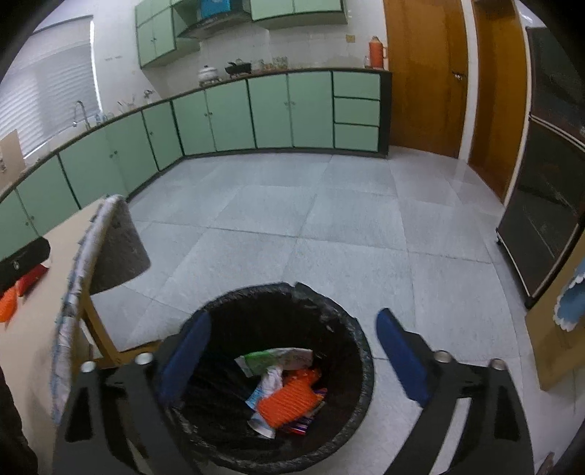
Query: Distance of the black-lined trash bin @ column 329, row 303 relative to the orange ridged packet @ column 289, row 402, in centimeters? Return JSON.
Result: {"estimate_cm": 21.2}
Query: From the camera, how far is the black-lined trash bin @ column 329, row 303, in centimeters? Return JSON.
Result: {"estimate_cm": 38.4}
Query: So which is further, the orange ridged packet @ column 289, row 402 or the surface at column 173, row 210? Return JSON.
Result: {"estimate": "surface at column 173, row 210"}
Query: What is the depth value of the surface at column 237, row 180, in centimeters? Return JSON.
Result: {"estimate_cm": 157.0}
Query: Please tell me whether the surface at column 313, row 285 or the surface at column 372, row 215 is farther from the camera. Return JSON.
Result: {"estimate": "surface at column 372, row 215"}
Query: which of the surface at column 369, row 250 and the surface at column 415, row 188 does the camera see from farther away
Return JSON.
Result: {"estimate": "surface at column 415, row 188"}
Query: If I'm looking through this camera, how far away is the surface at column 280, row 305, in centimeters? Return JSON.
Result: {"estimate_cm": 41.6}
